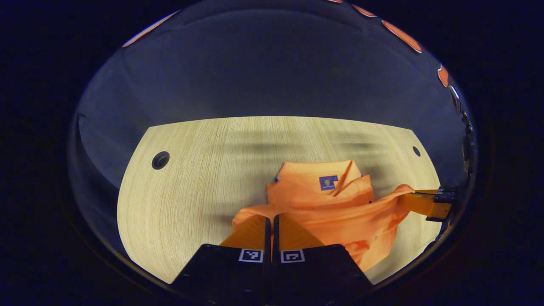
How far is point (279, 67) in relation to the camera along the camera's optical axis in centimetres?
23.7

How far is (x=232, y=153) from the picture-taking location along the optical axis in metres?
0.252

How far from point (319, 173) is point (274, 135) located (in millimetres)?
131

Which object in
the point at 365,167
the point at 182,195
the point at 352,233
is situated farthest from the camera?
the point at 365,167

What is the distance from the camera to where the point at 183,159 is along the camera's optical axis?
0.781ft

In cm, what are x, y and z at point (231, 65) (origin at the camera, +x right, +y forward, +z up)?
(-8.7, 21.6, 22.0)

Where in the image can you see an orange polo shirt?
(335, 208)

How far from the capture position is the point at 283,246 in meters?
0.078

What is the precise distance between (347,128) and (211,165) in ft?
1.137

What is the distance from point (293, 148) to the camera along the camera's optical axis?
26.5 centimetres

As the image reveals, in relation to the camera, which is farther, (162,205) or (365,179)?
(365,179)

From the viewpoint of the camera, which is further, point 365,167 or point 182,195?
point 365,167

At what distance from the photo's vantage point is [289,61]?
0.223 meters

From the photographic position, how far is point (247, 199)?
194 millimetres

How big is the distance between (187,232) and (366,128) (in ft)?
1.679

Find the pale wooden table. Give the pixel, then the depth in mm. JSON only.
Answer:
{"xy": [191, 191], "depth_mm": 193}

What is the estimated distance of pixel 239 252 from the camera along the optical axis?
2.48 inches

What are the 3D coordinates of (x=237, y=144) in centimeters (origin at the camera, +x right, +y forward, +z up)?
(-7.1, 26.7, 2.8)

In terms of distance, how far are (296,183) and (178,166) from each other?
0.229m
